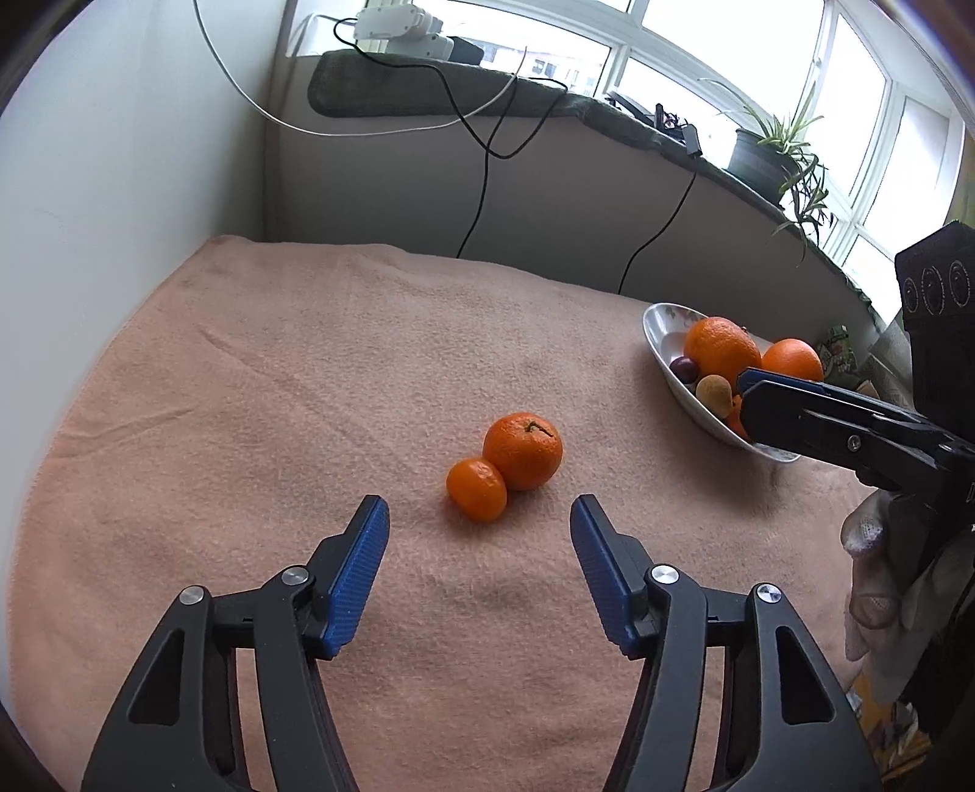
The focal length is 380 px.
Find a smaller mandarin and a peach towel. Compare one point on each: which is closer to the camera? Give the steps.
Smaller mandarin: at (477, 489), depth ≈ 15.3 cm
Peach towel: at (274, 390), depth ≈ 17.7 cm
Comparison: 15.3 < 17.7
Closer to the camera: smaller mandarin
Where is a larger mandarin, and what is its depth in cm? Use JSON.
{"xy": [523, 451], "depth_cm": 16.2}
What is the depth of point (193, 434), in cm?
14.4
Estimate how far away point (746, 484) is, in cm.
21.5
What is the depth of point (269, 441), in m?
0.16
